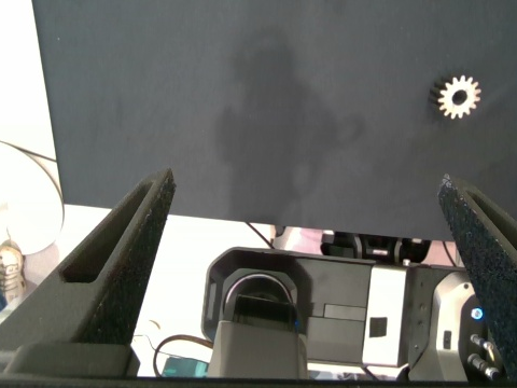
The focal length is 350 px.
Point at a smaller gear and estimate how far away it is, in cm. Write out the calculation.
Position in the image: (456, 93)
Edge pixels: (435, 103), (480, 92)
Size in the image = √((480 − 435)² + (103 − 92)²) = 46 px
Actual size ≈ 4.5 cm
Distance = focal length × actual size ÷ size in the image = 350 × 4.5 ÷ 46 = 34.2 cm
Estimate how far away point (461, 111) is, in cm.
35.2
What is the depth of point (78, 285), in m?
0.074
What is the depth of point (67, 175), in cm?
40.4
